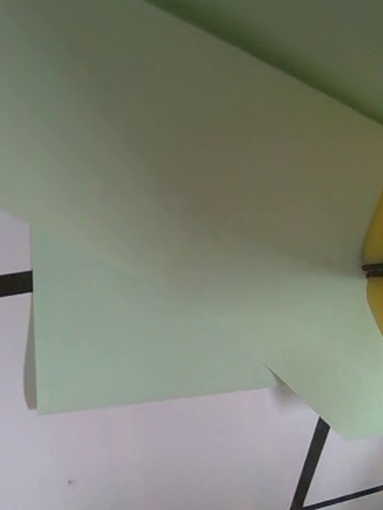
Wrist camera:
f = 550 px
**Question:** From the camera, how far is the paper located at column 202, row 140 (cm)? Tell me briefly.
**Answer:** I'd say 6.9 cm.

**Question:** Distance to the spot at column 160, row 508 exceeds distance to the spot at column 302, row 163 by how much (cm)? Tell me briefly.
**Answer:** Something like 5.2 cm.

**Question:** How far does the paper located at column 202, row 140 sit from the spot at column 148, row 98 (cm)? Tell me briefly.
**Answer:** Somewhere around 0.9 cm.

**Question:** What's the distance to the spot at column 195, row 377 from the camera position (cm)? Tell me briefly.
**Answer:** It's roughly 10.0 cm from the lens.

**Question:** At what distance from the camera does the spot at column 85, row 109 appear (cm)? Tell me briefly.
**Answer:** Its depth is about 6.3 cm.

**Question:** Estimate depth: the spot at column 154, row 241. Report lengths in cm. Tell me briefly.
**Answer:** 7.7 cm or so.

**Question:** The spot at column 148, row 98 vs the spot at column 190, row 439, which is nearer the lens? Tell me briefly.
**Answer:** Looks like the spot at column 148, row 98.

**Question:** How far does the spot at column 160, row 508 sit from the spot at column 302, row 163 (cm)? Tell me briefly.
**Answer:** It comes to 9.2 cm.

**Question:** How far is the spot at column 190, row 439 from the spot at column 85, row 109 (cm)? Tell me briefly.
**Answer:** Around 7.5 cm.

